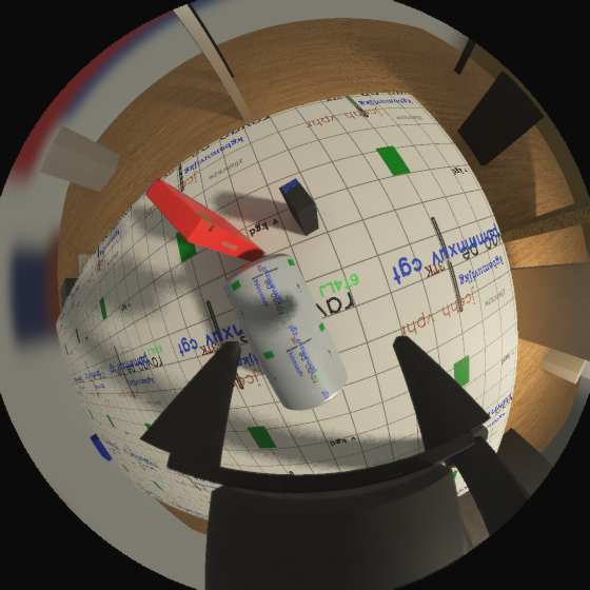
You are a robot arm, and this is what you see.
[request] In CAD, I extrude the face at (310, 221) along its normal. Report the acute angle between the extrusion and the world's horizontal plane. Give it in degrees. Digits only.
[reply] 0
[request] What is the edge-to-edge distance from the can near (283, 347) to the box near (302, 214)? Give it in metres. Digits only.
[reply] 0.027
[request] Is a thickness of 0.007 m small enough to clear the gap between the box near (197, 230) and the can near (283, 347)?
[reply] Yep
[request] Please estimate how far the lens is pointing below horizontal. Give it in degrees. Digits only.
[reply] 81
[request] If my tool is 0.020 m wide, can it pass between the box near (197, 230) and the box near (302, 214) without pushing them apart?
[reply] Yep
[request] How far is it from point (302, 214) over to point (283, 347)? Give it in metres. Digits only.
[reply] 0.097
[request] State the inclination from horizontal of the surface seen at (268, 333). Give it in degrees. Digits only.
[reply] 5
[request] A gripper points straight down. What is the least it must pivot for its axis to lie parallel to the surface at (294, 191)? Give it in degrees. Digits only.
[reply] 90
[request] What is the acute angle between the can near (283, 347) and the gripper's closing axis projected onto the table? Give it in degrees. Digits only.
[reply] 65
